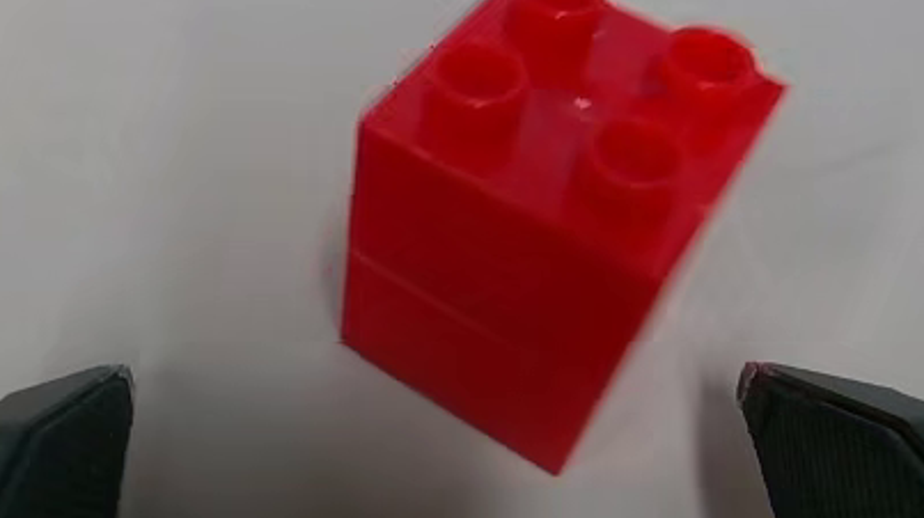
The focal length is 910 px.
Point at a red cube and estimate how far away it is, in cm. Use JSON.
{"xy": [539, 168], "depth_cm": 7.9}
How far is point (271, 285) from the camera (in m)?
0.11
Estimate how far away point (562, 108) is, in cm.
8.4
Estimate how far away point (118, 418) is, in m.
0.09
